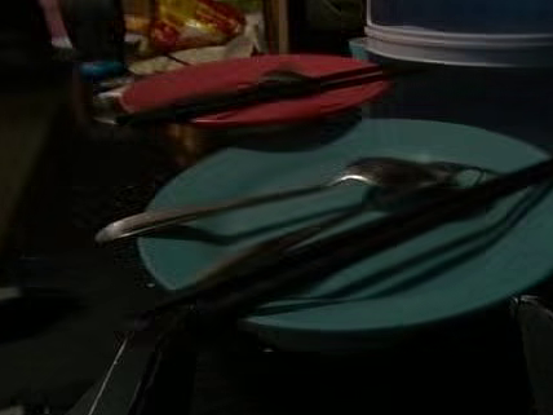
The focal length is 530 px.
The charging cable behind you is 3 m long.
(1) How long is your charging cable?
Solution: The charging cable is 3 m long.
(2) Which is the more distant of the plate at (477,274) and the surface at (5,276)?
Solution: surface at (5,276)
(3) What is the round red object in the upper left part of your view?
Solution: It is a red plate.
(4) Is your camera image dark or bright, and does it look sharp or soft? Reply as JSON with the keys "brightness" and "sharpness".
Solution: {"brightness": "dark", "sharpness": "soft"}
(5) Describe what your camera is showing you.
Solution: In a dimly lit scene, a teal plate with a metal spoon and long dark sticks across it sits in front of a red plate that also has dark sticks on it, with a pale-rimmed container behind.
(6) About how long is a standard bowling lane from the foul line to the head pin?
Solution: It is about 18.3 metres, or 60 feet, long.
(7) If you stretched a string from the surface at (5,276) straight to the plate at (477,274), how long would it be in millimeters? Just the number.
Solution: 291
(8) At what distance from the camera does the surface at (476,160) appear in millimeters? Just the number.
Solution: 305
